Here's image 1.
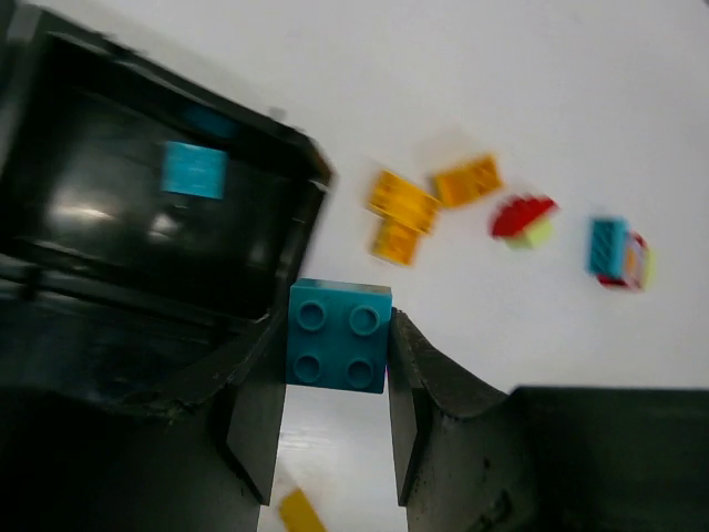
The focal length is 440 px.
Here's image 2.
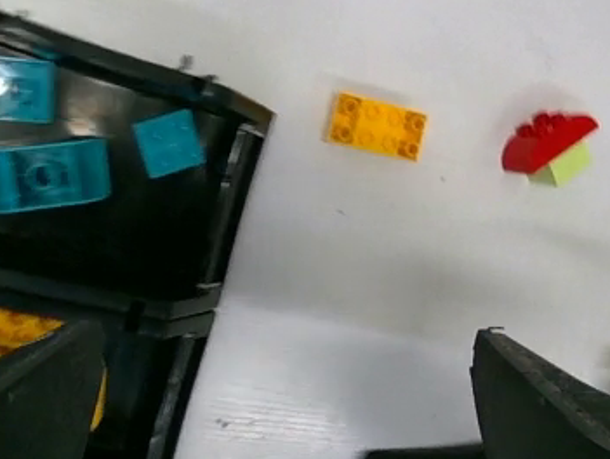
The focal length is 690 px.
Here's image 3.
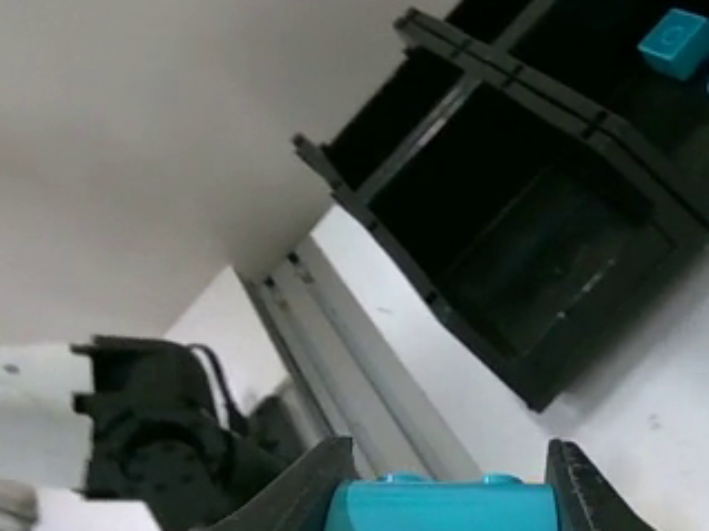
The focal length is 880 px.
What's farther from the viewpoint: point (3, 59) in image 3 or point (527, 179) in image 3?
Point (3, 59) in image 3
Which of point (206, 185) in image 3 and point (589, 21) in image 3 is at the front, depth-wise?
Point (589, 21) in image 3
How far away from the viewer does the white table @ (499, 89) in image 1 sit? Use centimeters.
41.4 cm
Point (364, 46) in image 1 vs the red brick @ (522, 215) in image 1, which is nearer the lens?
Point (364, 46) in image 1
